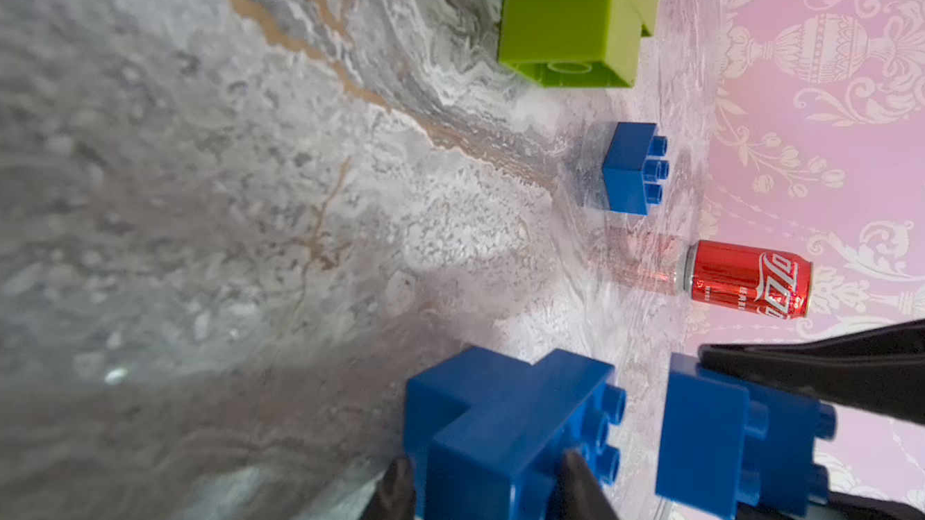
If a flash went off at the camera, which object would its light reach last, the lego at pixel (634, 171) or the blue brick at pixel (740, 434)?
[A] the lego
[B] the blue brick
A
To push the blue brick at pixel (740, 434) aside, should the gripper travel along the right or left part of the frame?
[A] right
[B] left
A
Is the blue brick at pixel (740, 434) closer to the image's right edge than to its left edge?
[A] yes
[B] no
A
